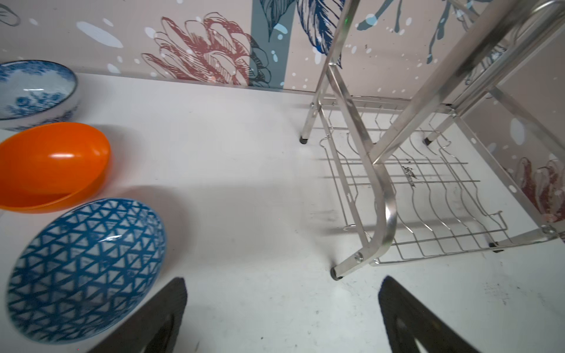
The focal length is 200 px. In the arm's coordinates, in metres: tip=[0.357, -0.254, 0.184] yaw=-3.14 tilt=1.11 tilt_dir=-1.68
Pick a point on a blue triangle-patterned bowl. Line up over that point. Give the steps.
Blue triangle-patterned bowl: at (82, 268)
Where the gripper would land: (246, 311)
Error right in the picture ≈ -0.176 m
Error up in the picture ≈ 0.033 m
Picture right, in the arm's axes = (cos(yaw), sin(yaw)) = (cos(-3.14), sin(-3.14)) = (-1.000, -0.002)
Picture up, in the arm's axes = (-sin(yaw), cos(yaw)) = (0.002, -1.000)
Move = error right · picture right + error up · picture up = -0.176 · (-1.000, -0.002) + 0.033 · (0.002, -1.000) = (0.176, -0.033) m
New position = tip + move = (0.357, -0.254) + (0.176, -0.033) = (0.533, -0.287) m
Distance to move = √(0.176² + (-0.033)²) = 0.179 m
Lined up before moving (within 0.02 m)? 0.179 ≥ 0.02, so no
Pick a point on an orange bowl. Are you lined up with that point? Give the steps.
Orange bowl: at (51, 165)
Where the gripper would land: (246, 311)
Error right in the picture ≈ -0.260 m
Error up in the picture ≈ 0.141 m
Picture right, in the arm's axes = (cos(yaw), sin(yaw)) = (cos(-3.14), sin(-3.14)) = (-1.000, -0.002)
Picture up, in the arm's axes = (-sin(yaw), cos(yaw)) = (0.002, -1.000)
Move = error right · picture right + error up · picture up = -0.260 · (-1.000, -0.002) + 0.141 · (0.002, -1.000) = (0.260, -0.140) m
New position = tip + move = (0.357, -0.254) + (0.260, -0.140) = (0.617, -0.394) m
Distance to move = √(0.260² + (-0.140)²) = 0.295 m
Lined up (within 0.02 m)? 0.295 ≥ 0.02, so no
